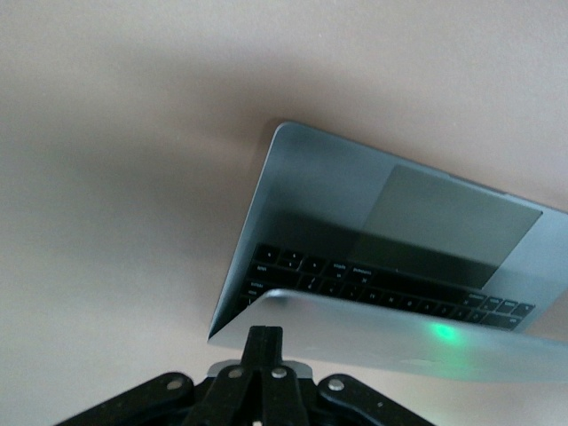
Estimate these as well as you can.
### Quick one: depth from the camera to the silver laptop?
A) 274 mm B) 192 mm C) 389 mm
A

